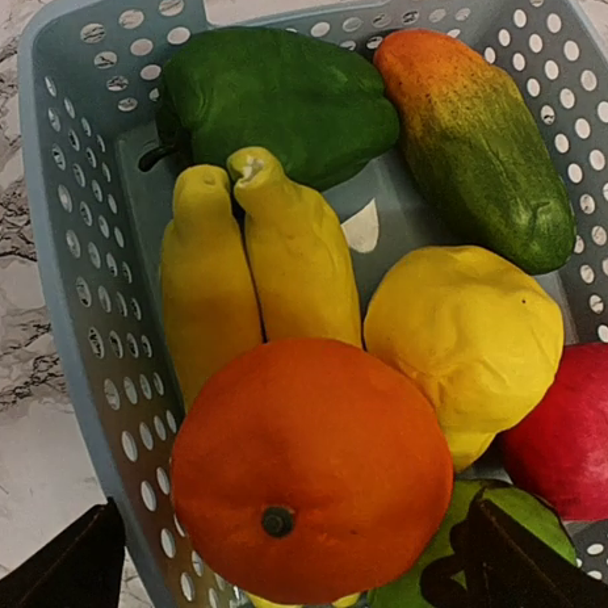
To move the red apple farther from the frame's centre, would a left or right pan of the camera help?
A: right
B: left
B
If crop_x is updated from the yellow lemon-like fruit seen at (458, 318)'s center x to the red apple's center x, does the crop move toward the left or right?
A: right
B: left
A
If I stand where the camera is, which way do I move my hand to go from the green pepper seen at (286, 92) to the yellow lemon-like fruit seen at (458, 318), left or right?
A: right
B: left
A
